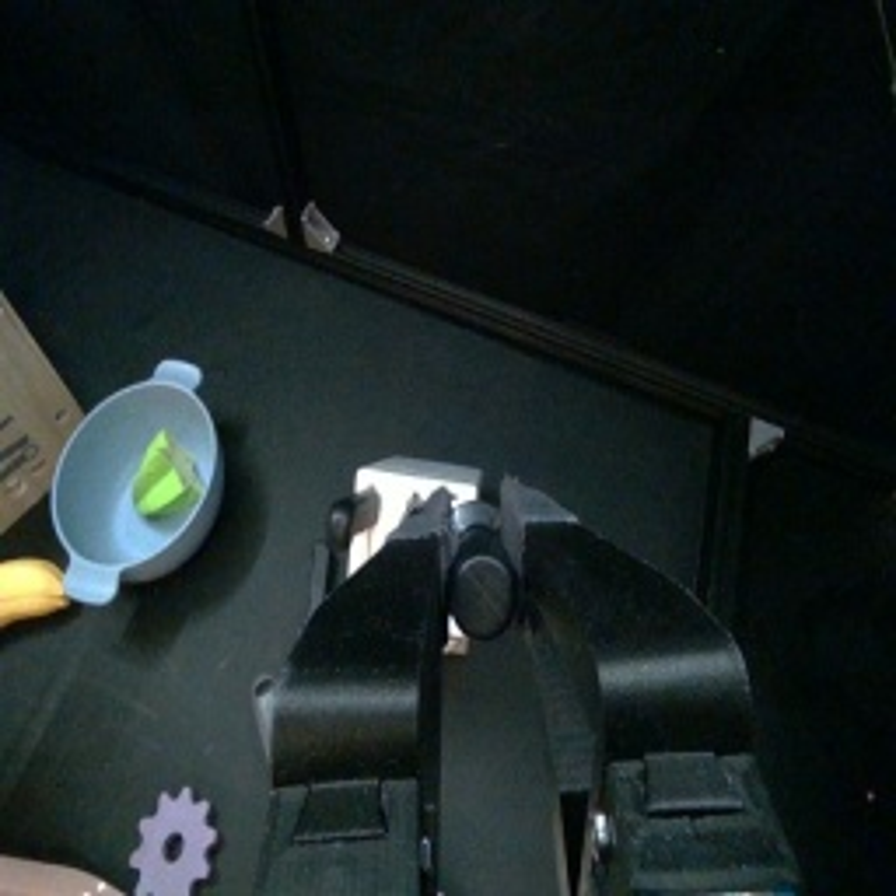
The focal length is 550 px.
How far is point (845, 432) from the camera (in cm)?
44.4
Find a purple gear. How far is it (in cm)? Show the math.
Position in the image: (173, 855)
Edges: (141, 841), (215, 841)
Span in pixels = 215 - 141 = 74 px
Actual span: about 4.9 cm
Distance = focal length * actual span / span in pixels = 550 * 4.9 / 74 = 36.4 cm
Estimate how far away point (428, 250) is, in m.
0.510
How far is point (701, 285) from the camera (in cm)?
41.2
